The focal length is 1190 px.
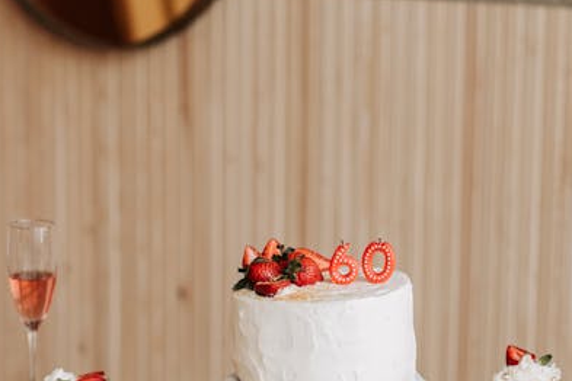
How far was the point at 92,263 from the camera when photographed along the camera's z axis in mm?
3128

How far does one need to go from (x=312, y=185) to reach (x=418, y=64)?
1.33 ft

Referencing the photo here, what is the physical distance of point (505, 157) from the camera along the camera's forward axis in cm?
297

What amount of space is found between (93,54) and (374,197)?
31.7 inches

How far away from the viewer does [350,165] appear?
3.02 m

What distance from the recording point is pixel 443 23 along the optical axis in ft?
9.64

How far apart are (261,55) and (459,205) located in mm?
626

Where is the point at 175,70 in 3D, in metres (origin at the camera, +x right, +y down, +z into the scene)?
(-0.28, -0.30, 3.05)

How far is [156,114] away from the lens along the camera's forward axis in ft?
10.1

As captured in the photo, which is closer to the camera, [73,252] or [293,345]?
[293,345]

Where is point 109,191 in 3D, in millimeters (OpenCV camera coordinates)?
(-454, 2, 3107)

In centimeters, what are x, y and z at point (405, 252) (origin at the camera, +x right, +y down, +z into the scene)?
(30, 16, 302)

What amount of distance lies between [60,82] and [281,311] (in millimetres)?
1754

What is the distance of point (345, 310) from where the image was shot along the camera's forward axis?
1483mm

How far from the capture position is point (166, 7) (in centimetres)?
298

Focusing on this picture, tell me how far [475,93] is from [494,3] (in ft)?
0.74

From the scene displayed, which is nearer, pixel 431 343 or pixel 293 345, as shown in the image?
pixel 293 345

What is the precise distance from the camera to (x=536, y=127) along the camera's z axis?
9.66ft

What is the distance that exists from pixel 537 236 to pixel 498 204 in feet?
0.42

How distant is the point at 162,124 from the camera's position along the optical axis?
307 cm
